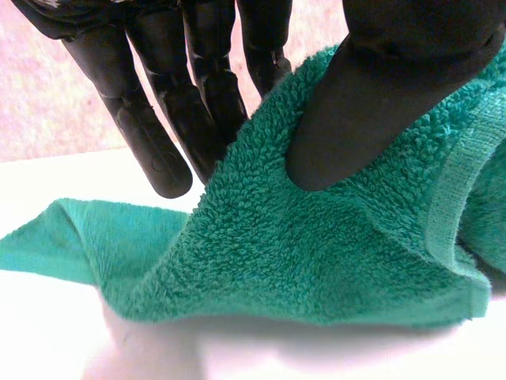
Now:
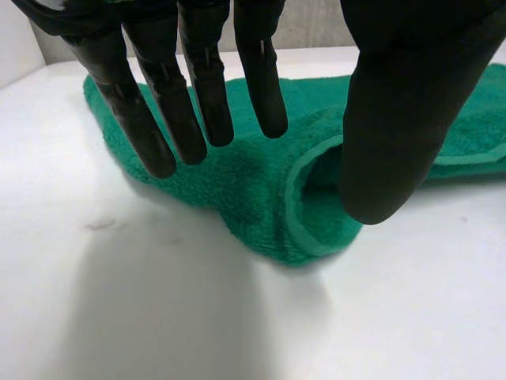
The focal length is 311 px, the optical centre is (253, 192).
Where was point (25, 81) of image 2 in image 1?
out of view
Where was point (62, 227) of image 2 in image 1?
out of view
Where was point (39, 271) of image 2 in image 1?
out of view
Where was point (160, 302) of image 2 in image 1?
out of view
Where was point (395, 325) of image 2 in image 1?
out of view
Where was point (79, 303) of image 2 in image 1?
out of view
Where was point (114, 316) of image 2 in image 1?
out of view
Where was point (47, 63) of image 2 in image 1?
out of view
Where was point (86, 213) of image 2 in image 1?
out of view
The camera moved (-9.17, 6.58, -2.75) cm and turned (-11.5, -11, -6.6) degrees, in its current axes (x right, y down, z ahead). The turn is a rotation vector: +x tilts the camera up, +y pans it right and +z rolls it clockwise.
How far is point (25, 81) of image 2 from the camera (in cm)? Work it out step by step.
Same point in image 1: out of view, so can't triangulate
Depth ≈ 52.6 cm
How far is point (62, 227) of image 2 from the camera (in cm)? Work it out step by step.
Same point in image 1: out of view, so can't triangulate
Depth ≈ 19.8 cm
